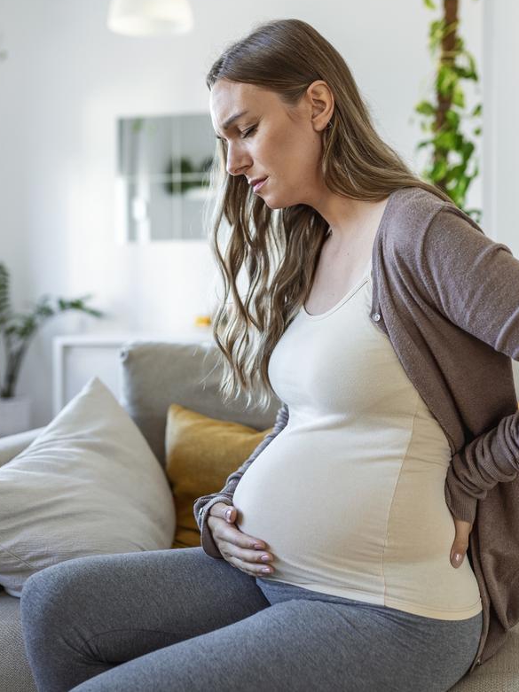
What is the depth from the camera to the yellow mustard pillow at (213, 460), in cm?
178.6
